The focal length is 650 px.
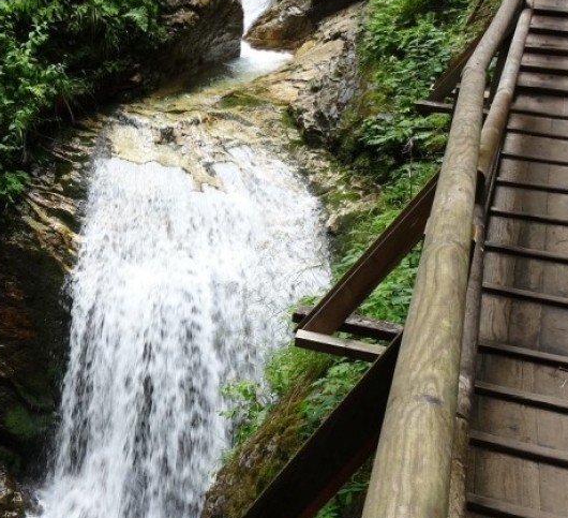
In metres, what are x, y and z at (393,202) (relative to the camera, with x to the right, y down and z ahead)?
(1.29, -0.68, 7.80)

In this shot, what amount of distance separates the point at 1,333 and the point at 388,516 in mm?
7254

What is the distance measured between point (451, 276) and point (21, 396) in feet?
22.7

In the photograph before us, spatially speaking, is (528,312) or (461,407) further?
(528,312)

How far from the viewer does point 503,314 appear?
334 cm

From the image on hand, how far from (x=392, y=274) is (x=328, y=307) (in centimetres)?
251

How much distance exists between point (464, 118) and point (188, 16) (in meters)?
10.1

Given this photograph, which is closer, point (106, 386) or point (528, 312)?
point (528, 312)

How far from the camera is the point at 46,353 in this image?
25.3 feet

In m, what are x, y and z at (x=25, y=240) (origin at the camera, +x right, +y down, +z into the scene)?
(-3.19, -0.22, 7.78)

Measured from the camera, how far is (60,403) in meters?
7.70

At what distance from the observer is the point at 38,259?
780 centimetres

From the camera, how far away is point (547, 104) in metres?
5.46

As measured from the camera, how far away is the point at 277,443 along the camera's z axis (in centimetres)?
479

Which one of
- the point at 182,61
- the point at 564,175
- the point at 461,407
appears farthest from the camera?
the point at 182,61

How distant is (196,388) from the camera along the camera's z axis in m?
7.75

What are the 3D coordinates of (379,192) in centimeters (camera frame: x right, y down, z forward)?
(124, -87, 852)

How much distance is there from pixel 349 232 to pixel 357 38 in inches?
161

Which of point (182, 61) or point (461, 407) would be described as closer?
point (461, 407)

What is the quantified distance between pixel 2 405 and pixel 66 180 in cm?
304

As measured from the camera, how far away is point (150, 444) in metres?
7.49

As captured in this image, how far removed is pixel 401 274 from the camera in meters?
5.90

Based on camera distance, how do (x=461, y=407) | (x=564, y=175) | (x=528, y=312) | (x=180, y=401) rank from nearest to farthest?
(x=461, y=407)
(x=528, y=312)
(x=564, y=175)
(x=180, y=401)
